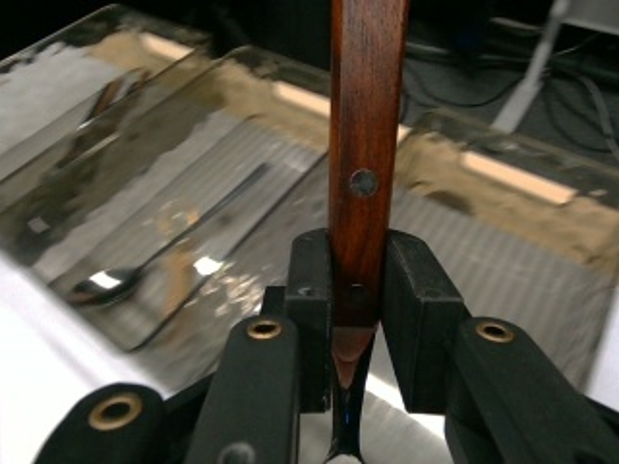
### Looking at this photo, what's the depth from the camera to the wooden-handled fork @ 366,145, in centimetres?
approx. 7.9cm

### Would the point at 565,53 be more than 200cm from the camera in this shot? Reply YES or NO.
NO

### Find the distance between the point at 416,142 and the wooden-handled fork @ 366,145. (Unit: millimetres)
approx. 272mm

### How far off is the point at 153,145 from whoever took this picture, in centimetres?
approx. 37.3cm

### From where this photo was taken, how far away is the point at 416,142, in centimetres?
approx. 33.5cm

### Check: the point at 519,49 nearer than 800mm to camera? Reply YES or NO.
NO

